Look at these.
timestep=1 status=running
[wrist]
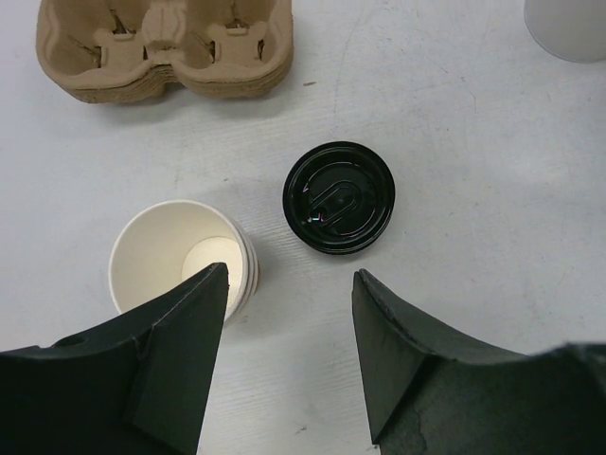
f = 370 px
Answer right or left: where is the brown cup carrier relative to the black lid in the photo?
left
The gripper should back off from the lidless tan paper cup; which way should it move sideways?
right
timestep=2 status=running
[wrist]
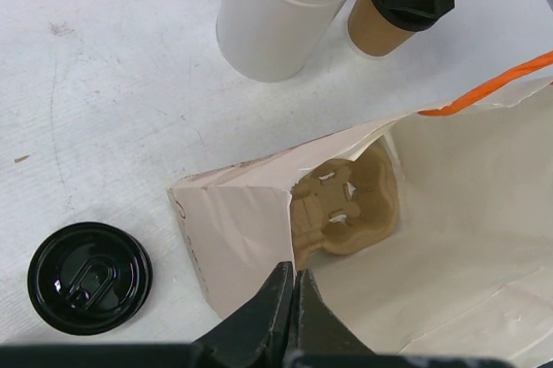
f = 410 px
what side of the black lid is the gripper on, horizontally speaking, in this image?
right
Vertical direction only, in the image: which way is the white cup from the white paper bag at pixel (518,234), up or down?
up
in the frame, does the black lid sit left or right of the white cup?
left
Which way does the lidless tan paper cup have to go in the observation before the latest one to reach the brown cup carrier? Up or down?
up
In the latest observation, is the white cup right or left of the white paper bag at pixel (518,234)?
left
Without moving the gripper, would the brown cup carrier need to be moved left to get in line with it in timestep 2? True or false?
true
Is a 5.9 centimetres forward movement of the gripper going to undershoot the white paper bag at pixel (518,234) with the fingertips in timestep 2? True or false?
true
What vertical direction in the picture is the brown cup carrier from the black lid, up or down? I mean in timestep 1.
up
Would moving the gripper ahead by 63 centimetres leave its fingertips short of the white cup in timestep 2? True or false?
false
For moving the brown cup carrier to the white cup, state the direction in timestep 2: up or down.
up
